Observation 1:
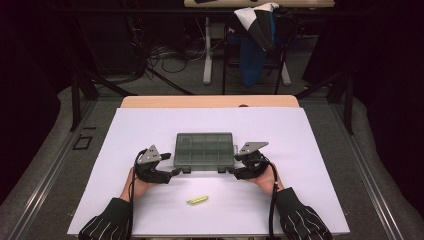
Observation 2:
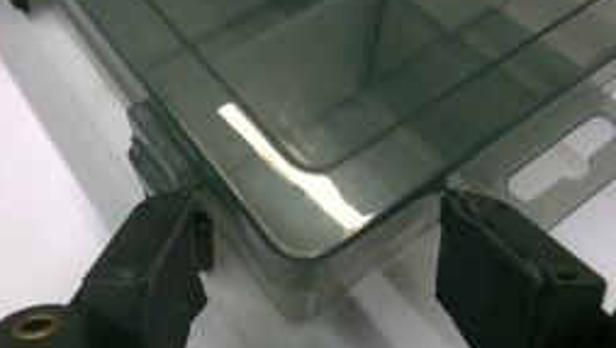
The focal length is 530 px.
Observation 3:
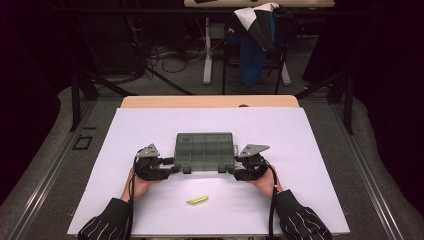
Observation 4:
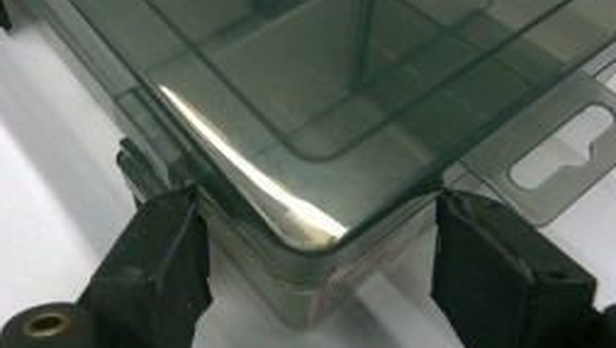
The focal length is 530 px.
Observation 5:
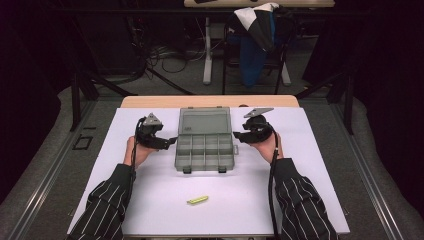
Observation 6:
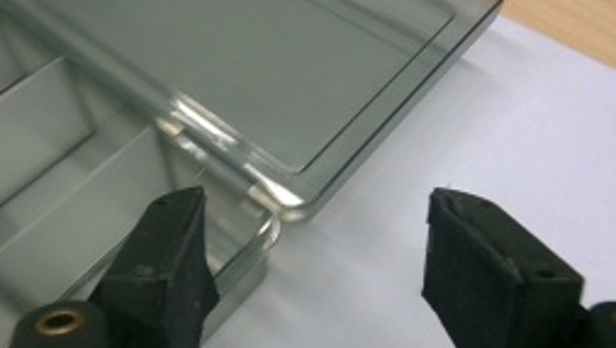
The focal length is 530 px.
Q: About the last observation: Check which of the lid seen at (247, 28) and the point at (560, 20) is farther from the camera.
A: the point at (560, 20)
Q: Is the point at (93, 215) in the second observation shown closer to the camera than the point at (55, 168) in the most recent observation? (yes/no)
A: yes
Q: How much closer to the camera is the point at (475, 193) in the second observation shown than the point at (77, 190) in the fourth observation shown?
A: 0.037 m
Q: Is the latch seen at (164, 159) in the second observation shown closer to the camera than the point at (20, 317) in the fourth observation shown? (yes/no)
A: no
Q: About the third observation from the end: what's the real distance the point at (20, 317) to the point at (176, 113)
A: 0.049 m
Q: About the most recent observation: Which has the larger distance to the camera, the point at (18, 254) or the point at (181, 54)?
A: the point at (181, 54)
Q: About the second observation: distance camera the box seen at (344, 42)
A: 0.137 m
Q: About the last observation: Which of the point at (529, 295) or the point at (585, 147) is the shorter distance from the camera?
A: the point at (529, 295)
